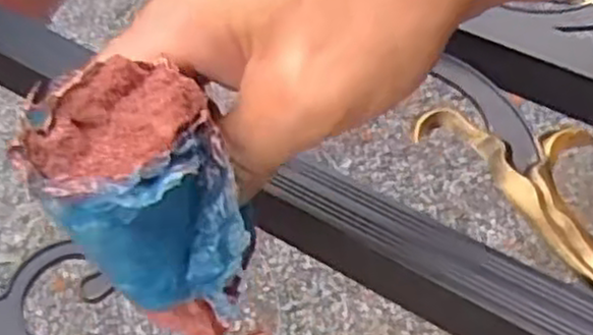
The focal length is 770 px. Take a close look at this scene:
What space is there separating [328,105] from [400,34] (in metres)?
0.03

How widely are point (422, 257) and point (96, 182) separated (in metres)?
0.15

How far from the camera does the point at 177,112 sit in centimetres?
19.5

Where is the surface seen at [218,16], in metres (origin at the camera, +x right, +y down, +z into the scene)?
(-0.021, -0.040, 0.207)

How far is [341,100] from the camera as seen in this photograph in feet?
0.67

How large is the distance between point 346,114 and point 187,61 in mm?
46

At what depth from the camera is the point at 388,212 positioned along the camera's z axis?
0.29m

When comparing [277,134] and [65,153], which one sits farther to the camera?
[277,134]

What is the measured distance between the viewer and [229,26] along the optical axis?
20.7 centimetres

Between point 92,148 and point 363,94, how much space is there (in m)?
0.07

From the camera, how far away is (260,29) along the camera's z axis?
204mm

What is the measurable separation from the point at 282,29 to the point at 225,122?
3.7cm

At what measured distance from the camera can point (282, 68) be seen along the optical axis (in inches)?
8.04

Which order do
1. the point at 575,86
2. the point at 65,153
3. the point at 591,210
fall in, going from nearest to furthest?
the point at 65,153, the point at 575,86, the point at 591,210

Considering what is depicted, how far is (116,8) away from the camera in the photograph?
135.8 centimetres

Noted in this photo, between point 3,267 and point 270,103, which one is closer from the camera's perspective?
point 270,103

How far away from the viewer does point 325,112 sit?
0.677 feet

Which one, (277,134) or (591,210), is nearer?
(277,134)

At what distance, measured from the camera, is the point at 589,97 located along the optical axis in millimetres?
349

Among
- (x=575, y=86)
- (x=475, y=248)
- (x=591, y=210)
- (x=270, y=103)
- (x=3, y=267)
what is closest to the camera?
(x=270, y=103)

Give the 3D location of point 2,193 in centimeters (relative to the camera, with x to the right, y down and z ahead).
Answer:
(-42.5, 3.8, 110.5)

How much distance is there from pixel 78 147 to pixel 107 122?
0.036 feet

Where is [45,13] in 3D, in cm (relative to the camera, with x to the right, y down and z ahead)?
(-18.1, -11.1, 55.4)
